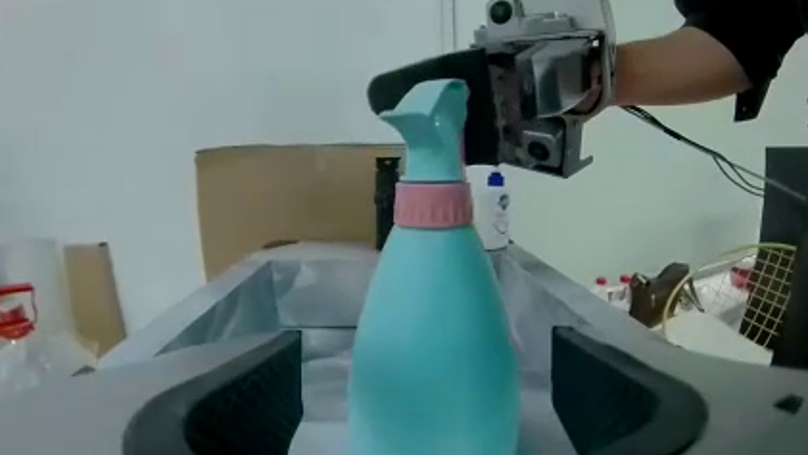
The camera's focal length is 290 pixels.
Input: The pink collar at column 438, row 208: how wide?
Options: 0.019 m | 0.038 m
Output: 0.019 m
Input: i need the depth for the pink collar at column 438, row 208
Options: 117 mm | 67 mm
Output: 117 mm
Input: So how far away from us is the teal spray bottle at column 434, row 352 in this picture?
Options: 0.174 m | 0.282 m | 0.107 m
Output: 0.107 m
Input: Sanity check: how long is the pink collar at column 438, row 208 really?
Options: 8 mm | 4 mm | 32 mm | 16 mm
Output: 32 mm
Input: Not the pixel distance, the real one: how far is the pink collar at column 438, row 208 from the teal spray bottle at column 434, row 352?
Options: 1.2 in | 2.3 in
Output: 2.3 in
